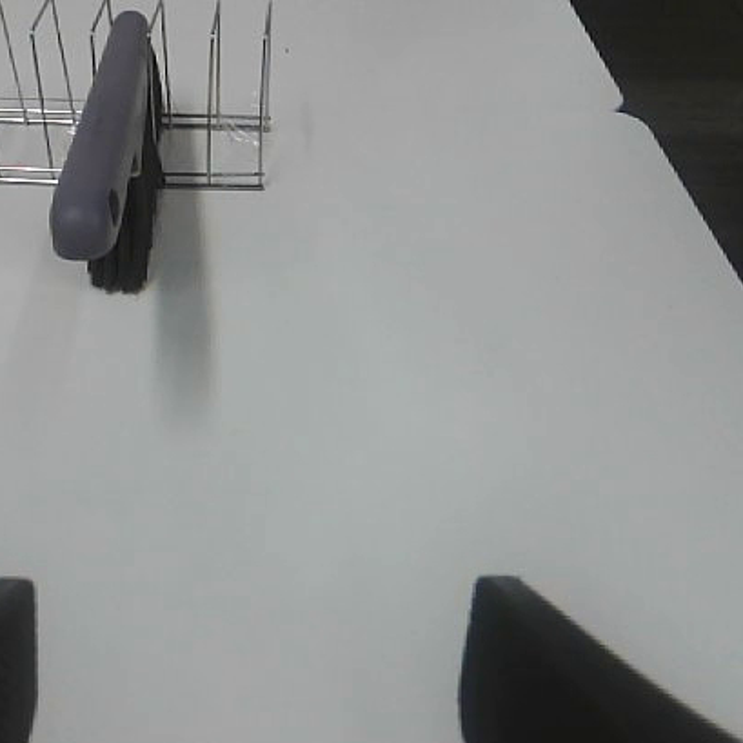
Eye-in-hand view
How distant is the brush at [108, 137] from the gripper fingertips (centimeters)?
36.6 cm
